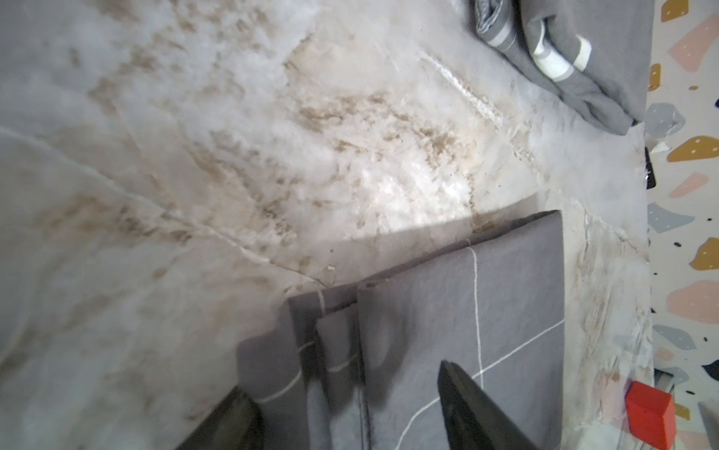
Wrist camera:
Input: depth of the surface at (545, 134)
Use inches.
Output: 6.9 inches.
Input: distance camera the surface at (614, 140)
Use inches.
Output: 9.0 inches.
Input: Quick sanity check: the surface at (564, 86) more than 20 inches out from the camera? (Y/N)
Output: N.
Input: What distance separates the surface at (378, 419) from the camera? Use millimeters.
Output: 97 millimeters.
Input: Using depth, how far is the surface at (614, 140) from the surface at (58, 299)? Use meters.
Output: 0.366 meters.
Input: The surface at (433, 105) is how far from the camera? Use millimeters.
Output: 125 millimeters.
